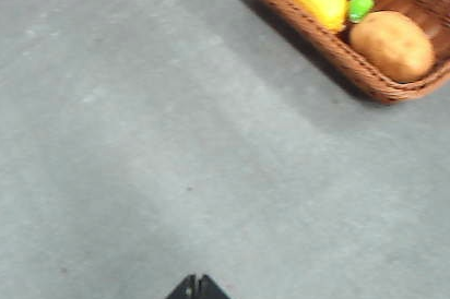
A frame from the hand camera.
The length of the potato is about 90 millimeters.
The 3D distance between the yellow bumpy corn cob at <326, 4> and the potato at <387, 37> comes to 80 millimeters.
